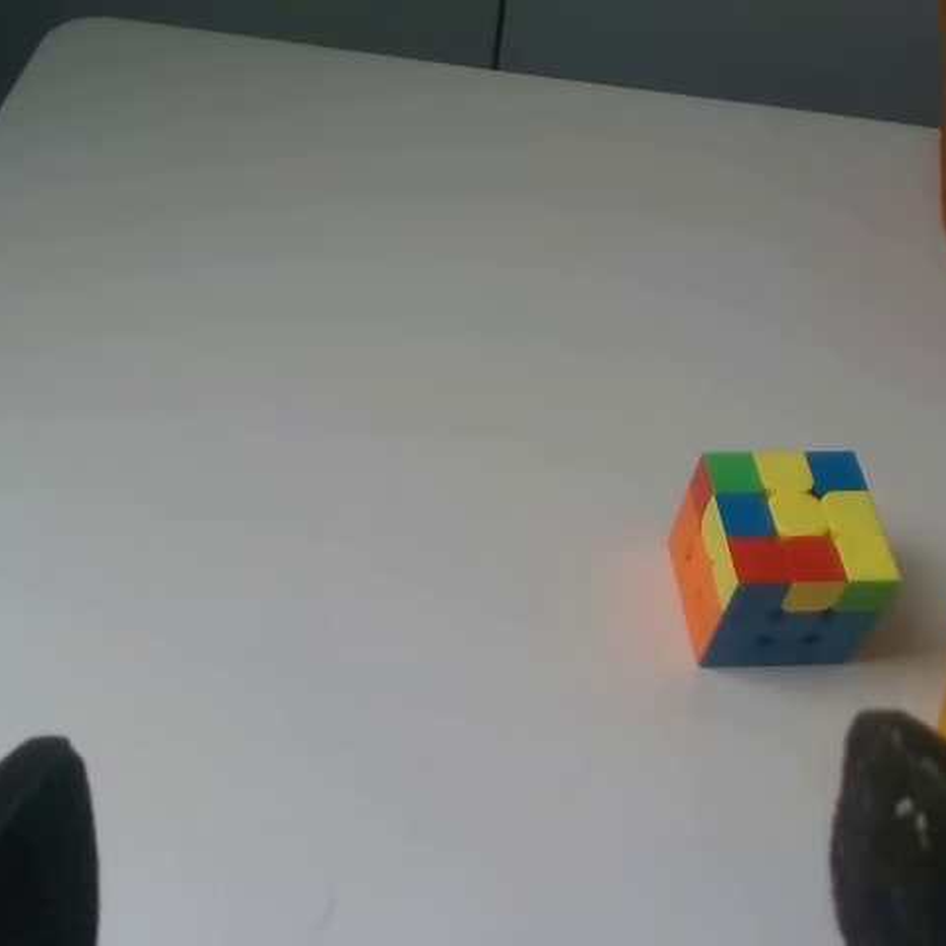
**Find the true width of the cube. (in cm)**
~7.8 centimeters.

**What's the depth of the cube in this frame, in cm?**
~39.5 centimeters.

